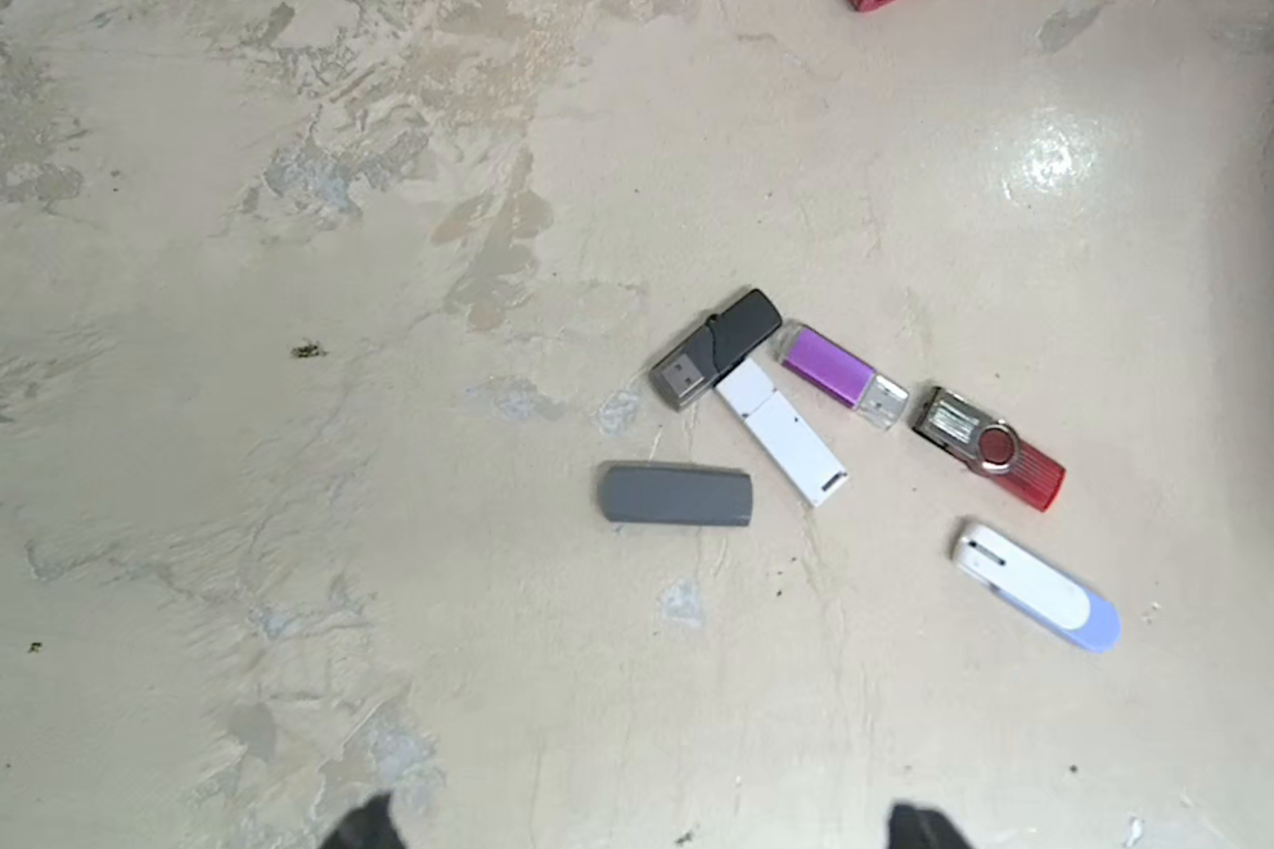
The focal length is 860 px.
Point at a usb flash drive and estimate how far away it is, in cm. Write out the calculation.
Pixel: (987, 554)
Opposite edges: (956, 539), (1116, 637)
Size in the image = √((1116 − 956)² + (637 − 539)²) = 188 px
Actual size ≈ 6.3 cm
Distance = focal length × actual size ÷ size in the image = 860 × 6.3 ÷ 188 = 28.8 cm
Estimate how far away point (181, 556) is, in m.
0.31
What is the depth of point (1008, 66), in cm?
36.5
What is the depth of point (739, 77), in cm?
36.3
